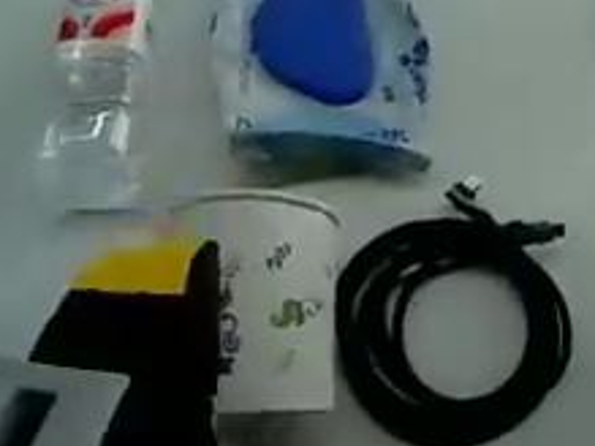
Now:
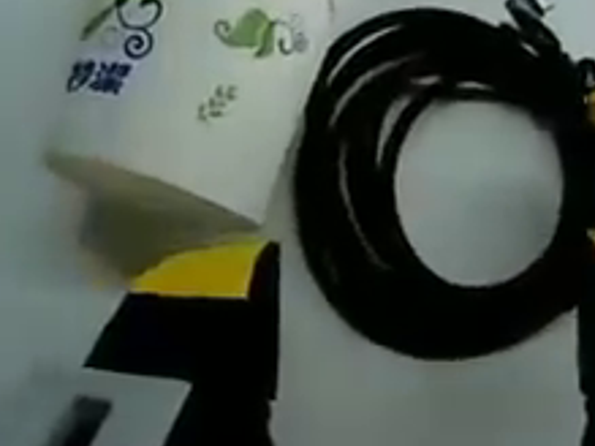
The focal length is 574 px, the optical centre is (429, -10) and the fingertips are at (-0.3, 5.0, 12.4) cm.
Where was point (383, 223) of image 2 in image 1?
[405, 374]
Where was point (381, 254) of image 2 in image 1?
[410, 394]
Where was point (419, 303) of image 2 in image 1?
[443, 417]
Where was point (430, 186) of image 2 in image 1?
[430, 340]
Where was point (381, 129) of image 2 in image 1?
[386, 313]
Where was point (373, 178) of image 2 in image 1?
[390, 345]
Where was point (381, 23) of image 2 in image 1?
[363, 250]
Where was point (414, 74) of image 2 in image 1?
[401, 267]
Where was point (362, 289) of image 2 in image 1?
[406, 420]
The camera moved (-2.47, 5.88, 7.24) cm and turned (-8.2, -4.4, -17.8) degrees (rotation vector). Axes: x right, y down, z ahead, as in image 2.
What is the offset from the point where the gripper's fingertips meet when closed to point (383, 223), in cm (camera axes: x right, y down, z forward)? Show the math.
Same point in image 1: (405, 374)
Lens distortion: too large to triangulate
Estimated depth ≈ 14.3 cm
Right of the camera ≈ -1.2 cm
Down from the camera ≈ 6.2 cm
From the fingertips = (right, down, depth) - fingertips = (-1.2, 6.2, 14.3) - (-0.3, 5.0, 12.4) = (-0.9, 1.2, 1.9) cm
Between the fingers? no
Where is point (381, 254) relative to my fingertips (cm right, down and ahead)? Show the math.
Same point in image 1: (410, 394)
Lens distortion: too large to triangulate
Estimated depth ≈ 13.9 cm
Right of the camera ≈ -1.2 cm
Down from the camera ≈ 6.9 cm
From the fingertips = (right, down, depth) - fingertips = (-1.2, 6.9, 13.9) - (-0.3, 5.0, 12.4) = (-0.9, 1.9, 1.5) cm
Between the fingers? no
